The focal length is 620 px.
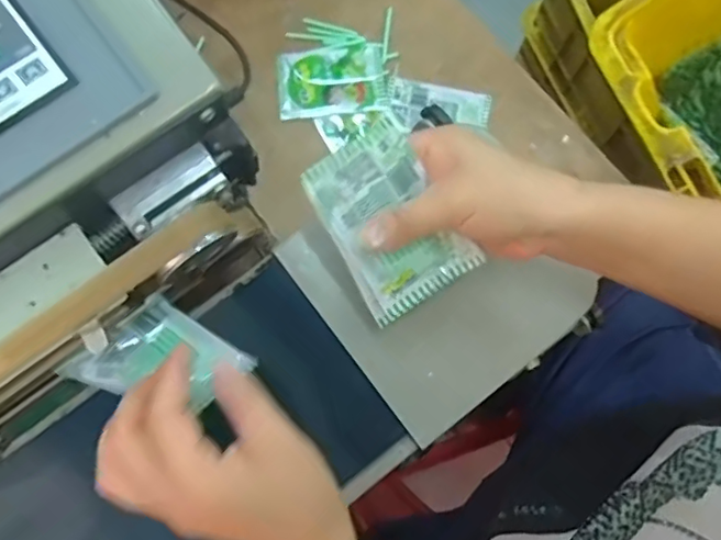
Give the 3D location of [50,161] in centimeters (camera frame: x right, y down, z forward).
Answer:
(-13.5, -4.7, 27.2)

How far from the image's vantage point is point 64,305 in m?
0.29

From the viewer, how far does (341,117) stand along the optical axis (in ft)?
1.94

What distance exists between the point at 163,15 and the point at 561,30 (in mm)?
575

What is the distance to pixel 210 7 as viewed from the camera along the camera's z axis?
60.3 centimetres

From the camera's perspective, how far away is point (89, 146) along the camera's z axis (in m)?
0.28

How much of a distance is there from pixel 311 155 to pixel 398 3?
17.8 cm

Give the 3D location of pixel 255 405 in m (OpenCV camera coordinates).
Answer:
(-0.051, 0.066, 0.302)

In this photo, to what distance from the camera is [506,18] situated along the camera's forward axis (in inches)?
52.42

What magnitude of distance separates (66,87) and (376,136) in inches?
5.92

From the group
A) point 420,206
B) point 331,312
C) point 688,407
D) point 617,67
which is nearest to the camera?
point 420,206

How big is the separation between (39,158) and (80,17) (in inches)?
2.58

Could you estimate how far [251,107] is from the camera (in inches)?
22.74

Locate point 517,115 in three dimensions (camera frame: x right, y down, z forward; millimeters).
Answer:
(149, -147, 594)

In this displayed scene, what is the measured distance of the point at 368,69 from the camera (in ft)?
1.95

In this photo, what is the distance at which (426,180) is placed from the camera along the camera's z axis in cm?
34.8

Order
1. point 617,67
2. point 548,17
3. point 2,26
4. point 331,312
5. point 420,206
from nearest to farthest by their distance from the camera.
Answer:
1. point 2,26
2. point 420,206
3. point 331,312
4. point 617,67
5. point 548,17

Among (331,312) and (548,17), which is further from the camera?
(548,17)

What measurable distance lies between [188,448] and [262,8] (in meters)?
0.48

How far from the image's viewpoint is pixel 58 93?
0.27 metres

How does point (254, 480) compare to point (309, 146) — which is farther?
point (309, 146)

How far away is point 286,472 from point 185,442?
4.9 cm

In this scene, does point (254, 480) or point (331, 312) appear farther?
point (331, 312)
